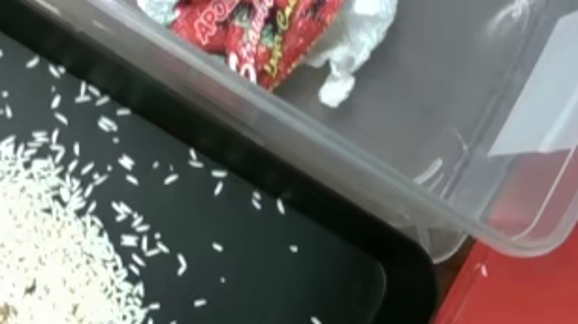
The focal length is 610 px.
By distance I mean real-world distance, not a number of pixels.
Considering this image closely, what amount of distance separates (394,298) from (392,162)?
0.065 metres

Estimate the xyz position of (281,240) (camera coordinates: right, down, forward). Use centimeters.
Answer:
(-0.3, 3.7, 28.7)

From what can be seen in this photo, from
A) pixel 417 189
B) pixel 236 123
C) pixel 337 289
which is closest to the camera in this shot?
pixel 417 189

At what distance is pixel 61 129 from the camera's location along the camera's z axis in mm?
276

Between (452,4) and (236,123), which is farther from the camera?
(452,4)

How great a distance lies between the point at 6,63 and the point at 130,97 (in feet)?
0.178

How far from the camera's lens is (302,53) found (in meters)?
0.267

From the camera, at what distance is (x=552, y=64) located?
10.95 inches

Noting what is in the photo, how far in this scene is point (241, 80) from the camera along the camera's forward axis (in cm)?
20.4

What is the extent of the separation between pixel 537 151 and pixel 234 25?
138 millimetres

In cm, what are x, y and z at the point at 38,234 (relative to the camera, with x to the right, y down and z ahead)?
(-10.5, 3.1, 26.8)

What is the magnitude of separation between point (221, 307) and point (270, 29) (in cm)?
12.5

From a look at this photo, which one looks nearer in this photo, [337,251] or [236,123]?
[236,123]

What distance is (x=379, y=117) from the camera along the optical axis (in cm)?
29.9

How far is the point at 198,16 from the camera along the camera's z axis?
26.3 centimetres

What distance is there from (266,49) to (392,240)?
9.9 centimetres

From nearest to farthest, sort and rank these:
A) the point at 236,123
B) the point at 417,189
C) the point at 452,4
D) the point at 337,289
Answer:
1. the point at 417,189
2. the point at 236,123
3. the point at 337,289
4. the point at 452,4

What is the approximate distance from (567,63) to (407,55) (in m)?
0.078

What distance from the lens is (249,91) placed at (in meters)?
0.201

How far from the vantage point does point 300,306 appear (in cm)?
28.6

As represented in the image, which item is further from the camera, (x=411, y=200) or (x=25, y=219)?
(x=25, y=219)

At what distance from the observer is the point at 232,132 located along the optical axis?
0.260 m

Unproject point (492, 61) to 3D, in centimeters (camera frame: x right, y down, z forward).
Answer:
(10.7, -5.3, 31.4)
